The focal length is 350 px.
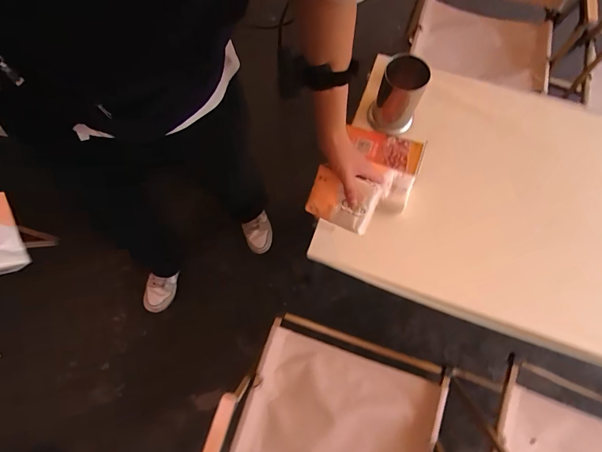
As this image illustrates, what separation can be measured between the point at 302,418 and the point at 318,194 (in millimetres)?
549

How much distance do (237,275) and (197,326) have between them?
0.213 m

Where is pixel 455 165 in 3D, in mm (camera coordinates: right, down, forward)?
(681, -269, 1563)

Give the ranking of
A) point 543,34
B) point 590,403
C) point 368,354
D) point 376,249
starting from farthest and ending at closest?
point 543,34
point 590,403
point 368,354
point 376,249

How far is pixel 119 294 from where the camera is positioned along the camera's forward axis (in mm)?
1246

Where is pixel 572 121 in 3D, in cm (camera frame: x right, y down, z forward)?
(102.6, -39.4, 133.8)

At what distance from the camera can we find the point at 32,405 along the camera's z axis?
106.2 cm

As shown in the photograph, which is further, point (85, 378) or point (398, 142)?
point (85, 378)

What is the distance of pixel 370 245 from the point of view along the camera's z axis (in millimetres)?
779

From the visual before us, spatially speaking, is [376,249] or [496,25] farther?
[496,25]

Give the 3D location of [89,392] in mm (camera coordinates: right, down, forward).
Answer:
(-667, 527, 1117)

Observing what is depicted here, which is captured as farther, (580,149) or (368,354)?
(580,149)

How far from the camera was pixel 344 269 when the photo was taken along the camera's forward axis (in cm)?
78.0

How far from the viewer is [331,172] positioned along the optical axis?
59.0 cm

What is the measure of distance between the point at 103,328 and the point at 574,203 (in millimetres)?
1714

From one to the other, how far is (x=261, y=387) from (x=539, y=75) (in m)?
1.246

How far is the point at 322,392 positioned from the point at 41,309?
92.4 centimetres

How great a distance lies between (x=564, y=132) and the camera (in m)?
1.295

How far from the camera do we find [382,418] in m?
0.810

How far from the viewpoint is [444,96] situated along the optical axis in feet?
4.948

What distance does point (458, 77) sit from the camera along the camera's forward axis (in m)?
1.438

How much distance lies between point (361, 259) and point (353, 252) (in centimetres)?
2.4

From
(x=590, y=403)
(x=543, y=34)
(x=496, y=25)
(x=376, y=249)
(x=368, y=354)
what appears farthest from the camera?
(x=496, y=25)
